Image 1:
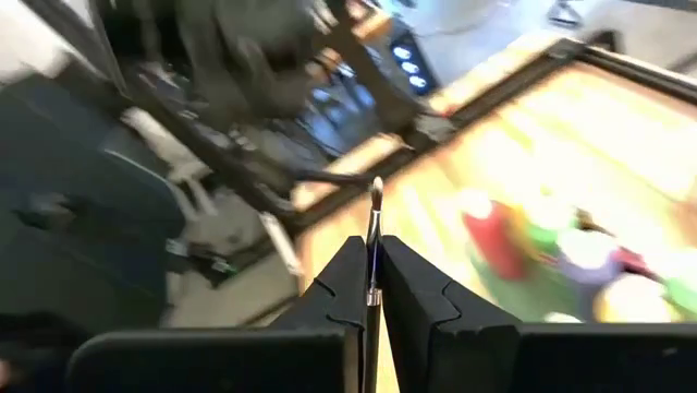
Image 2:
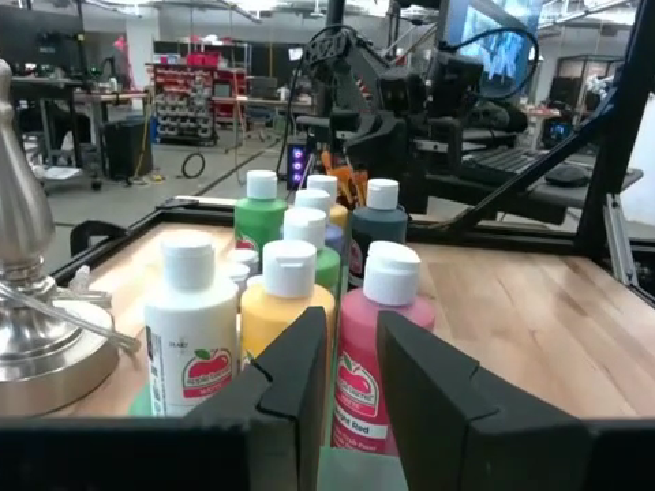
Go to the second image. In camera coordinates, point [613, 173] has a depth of 68 centimeters.
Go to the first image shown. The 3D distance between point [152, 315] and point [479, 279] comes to 267 centimeters.
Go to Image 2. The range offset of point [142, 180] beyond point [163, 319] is 299 centimeters.
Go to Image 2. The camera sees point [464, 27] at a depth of 55 centimeters.
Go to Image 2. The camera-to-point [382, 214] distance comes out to 40 centimeters.
